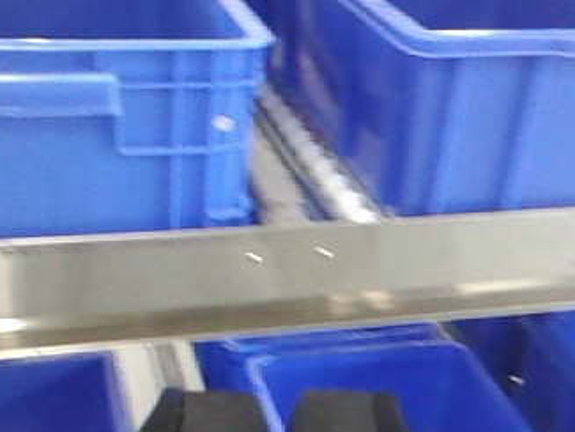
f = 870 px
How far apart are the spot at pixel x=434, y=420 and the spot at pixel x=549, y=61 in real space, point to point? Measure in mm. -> roughly 708 millimeters
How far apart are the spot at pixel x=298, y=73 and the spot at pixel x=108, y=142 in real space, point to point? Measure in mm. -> roughly 345 millimeters
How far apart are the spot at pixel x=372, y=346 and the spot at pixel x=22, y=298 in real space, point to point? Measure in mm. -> roughly 669 millimeters
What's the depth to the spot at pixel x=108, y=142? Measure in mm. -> Around 622 millimeters.
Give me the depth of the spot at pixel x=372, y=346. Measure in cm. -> That's 122.0 centimeters.
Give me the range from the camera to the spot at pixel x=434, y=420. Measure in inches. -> Roughly 50.0 inches.
